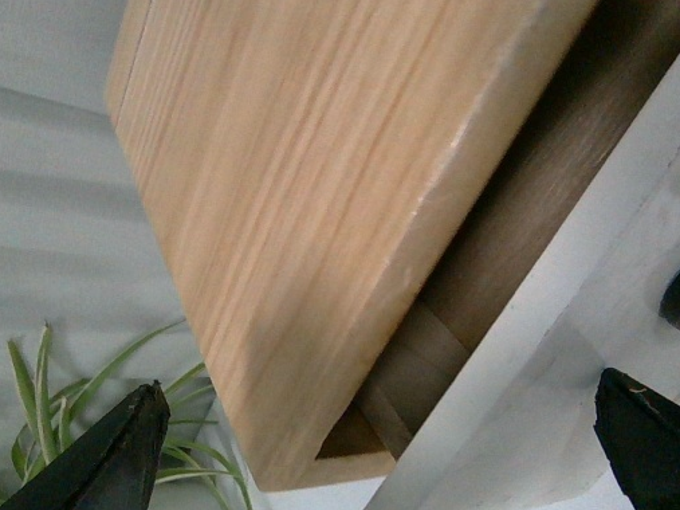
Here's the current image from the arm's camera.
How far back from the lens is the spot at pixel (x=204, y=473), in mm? 522
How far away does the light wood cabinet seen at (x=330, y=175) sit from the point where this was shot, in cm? 10.7
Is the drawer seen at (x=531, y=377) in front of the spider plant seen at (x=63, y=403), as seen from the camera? yes
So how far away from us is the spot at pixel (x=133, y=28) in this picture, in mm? 251
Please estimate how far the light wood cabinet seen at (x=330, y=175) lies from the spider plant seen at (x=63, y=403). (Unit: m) 0.438
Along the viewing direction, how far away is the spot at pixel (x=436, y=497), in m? 0.098
